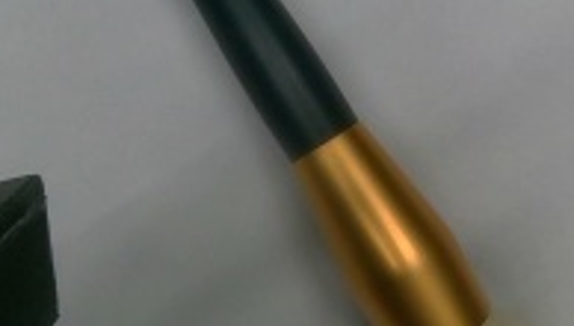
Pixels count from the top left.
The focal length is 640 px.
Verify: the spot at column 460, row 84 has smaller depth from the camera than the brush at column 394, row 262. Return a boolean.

false

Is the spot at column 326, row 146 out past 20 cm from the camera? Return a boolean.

false

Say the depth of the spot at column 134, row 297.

approximately 14.5 cm

